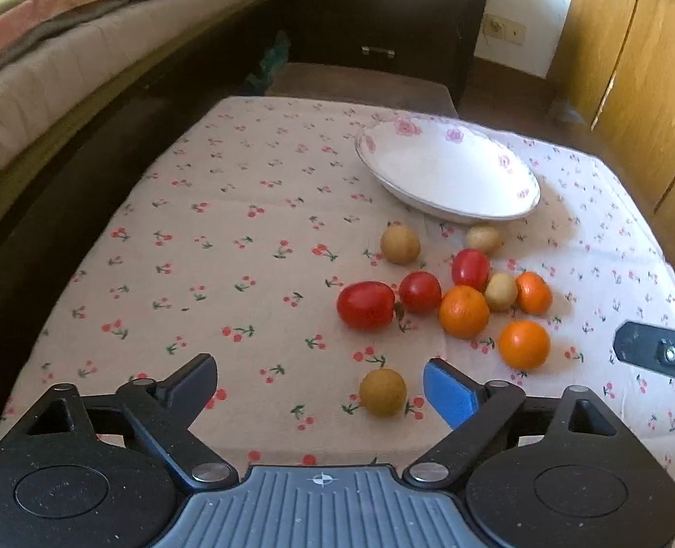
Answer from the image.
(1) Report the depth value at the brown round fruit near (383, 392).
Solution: ~19.1 centimeters.
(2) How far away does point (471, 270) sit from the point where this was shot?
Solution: ~25.5 centimeters.
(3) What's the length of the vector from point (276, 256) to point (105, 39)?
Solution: ~26.8 centimeters.
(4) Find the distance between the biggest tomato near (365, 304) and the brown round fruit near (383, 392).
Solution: ~5.6 centimeters.
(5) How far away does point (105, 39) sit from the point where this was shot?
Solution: ~24.1 centimeters.
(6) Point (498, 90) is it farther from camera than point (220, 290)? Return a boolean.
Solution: True
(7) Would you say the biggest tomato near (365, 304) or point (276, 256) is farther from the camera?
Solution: Point (276, 256).
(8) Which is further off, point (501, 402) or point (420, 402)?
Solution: Point (420, 402).
